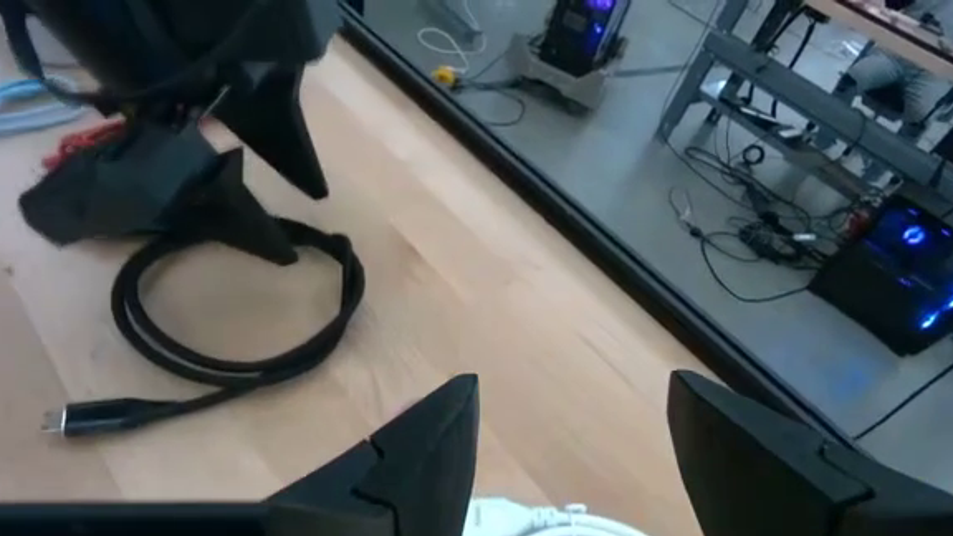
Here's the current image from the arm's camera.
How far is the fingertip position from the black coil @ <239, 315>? 22.8 cm.
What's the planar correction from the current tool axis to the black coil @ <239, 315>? Left: 15.6 cm, down: 4.9 cm.
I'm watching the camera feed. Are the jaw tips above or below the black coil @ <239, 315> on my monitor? Below.
